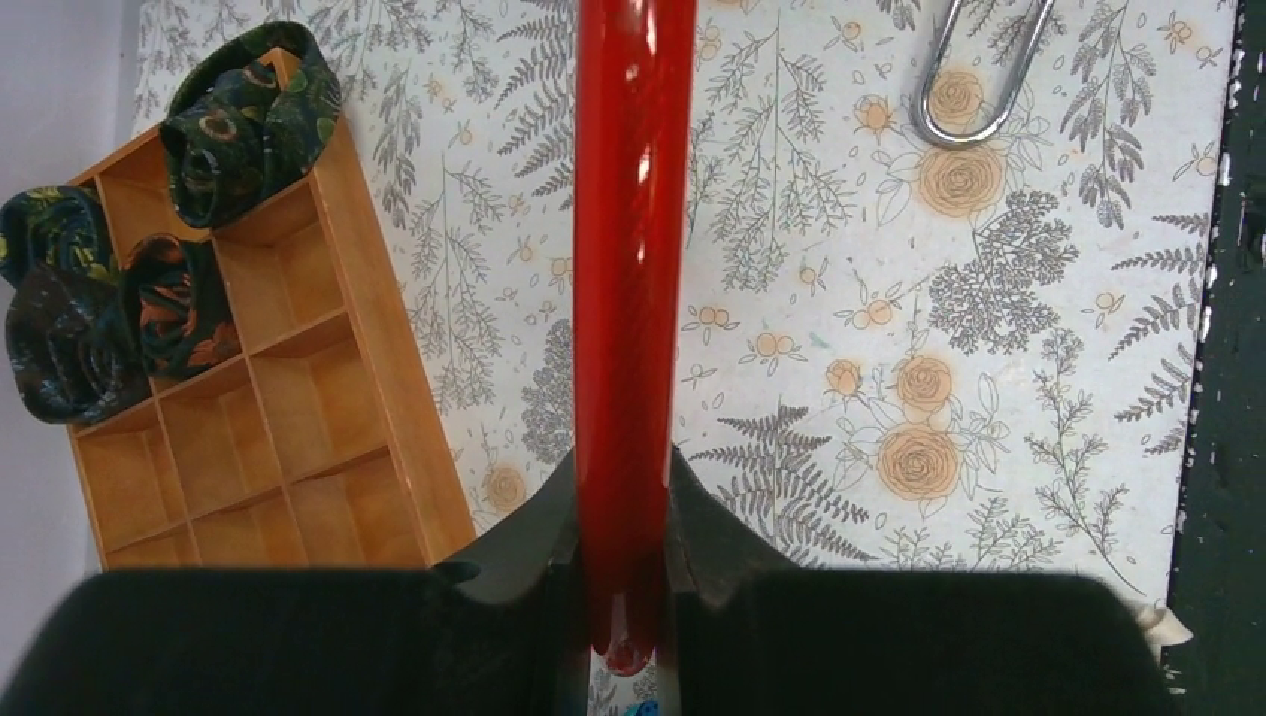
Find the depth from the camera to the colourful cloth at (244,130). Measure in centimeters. about 36.6 cm
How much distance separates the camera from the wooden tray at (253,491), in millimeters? about 416 mm
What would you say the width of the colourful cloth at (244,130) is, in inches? about 4.5 in
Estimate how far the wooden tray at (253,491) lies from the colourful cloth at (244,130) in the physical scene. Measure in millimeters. about 225 mm
